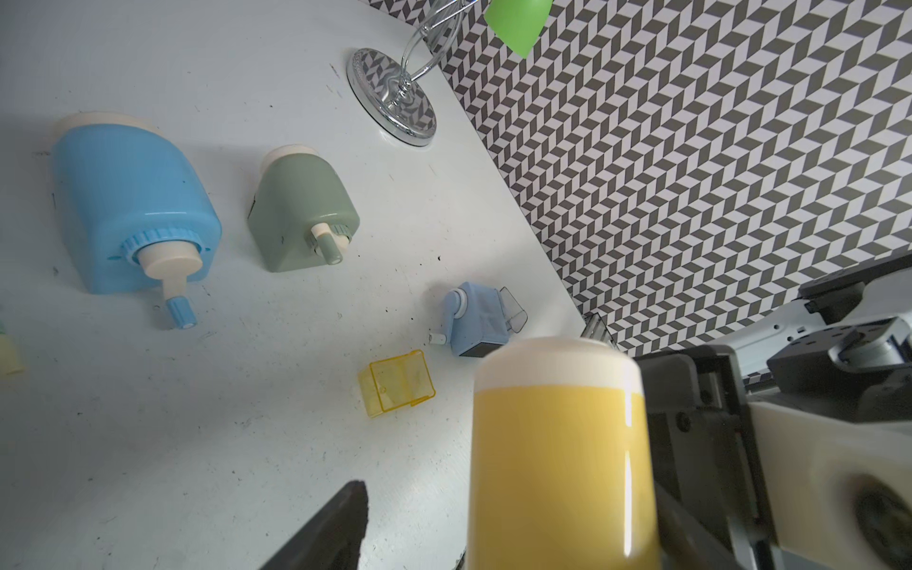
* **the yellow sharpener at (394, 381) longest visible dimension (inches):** 3.1
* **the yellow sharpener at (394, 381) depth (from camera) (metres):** 0.335
